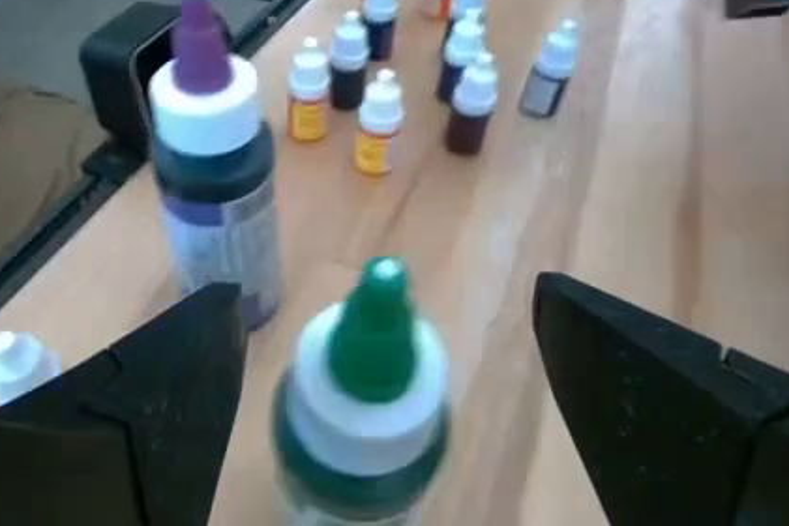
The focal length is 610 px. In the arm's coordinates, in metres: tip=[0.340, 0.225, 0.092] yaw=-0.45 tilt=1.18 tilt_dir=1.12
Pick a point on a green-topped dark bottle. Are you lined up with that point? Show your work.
Green-topped dark bottle: at (366, 386)
Spot straight below the gripper: (367, 502)
Gap right in the picture ≈ -0.006 m
Gap up in the picture ≈ -0.018 m (measured in the arm's xy plane; from this camera angle, the point appears above the landing spot)
Picture right, in the arm's axes = (cos(yaw), sin(yaw)) = (cos(-0.45), sin(-0.45)) = (0.900, -0.435)
Picture up, in the arm's axes = (-sin(yaw), cos(yaw)) = (0.435, 0.900)
Move = gap right · picture right + gap up · picture up = -0.006 · (0.900, -0.435) + (-0.018) · (0.435, 0.900) = (-0.013, -0.014) m
Target = tip + move = (0.340, 0.225) + (-0.013, -0.014) = (0.327, 0.211) m
Distance to move = √((-0.013)² + (-0.014)²) = 0.019 m
Lined up (within 0.02 m)? 0.019 < 0.02, so yes
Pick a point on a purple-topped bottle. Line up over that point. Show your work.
Purple-topped bottle: at (212, 173)
Spot straight below the gripper: (367, 502)
Gap right in the picture ≈ -0.043 m
Gap up in the picture ≈ 0.054 m
Picture right, in the arm's axes = (cos(yaw), sin(yaw)) = (cos(-0.45), sin(-0.45)) = (0.900, -0.435)
Picture up, in the arm's axes = (-sin(yaw), cos(yaw)) = (0.435, 0.900)
Move = gap right · picture right + gap up · picture up = -0.043 · (0.900, -0.435) + 0.054 · (0.435, 0.900) = (-0.015, 0.067) m
Target = tip + move = (0.340, 0.225) + (-0.015, 0.067) = (0.325, 0.292) m
Distance to move = √((-0.015)² + 0.067²) = 0.069 m
Lined up to begin with (within 0.02 m)? 0.069 ≥ 0.02, so no
